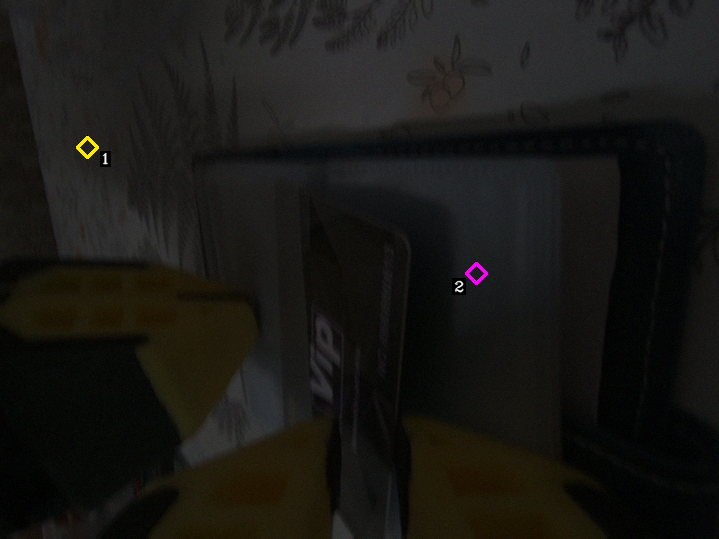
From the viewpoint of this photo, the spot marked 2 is 7.7 cm away.
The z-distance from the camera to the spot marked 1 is 31.5 cm.
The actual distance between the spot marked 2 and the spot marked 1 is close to 33.5 cm.
